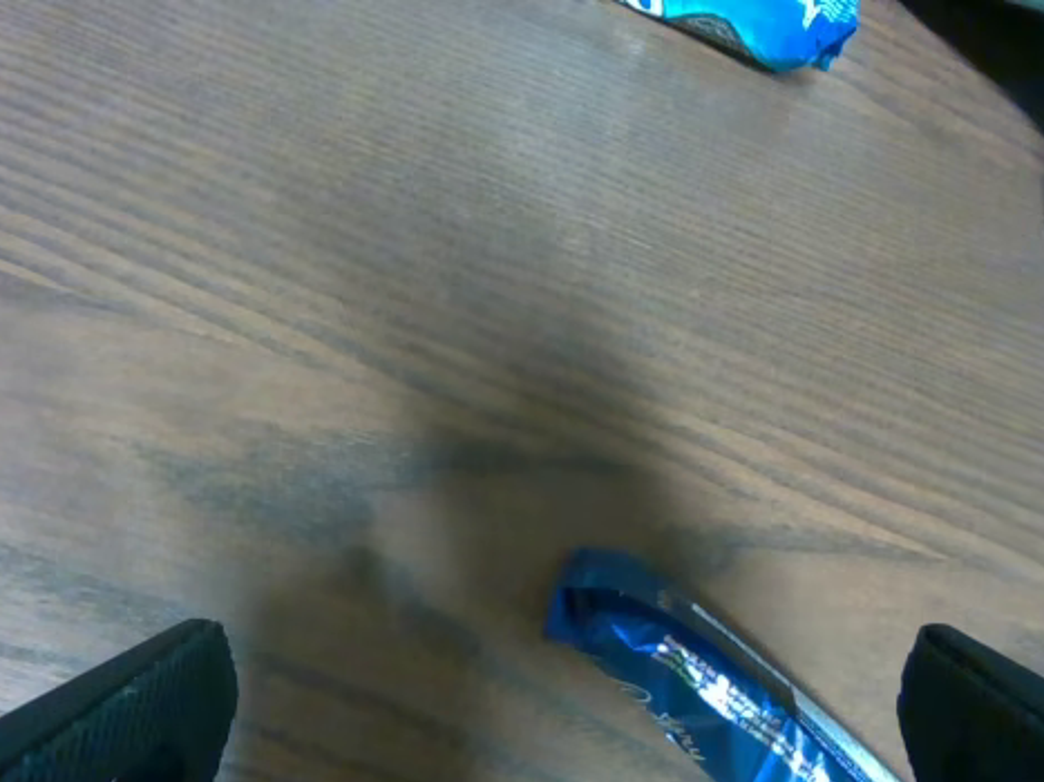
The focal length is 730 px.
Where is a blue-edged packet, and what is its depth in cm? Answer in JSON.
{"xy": [732, 713], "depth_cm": 18.1}
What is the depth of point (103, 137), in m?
0.215
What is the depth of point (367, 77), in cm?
24.5
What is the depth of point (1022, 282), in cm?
28.4
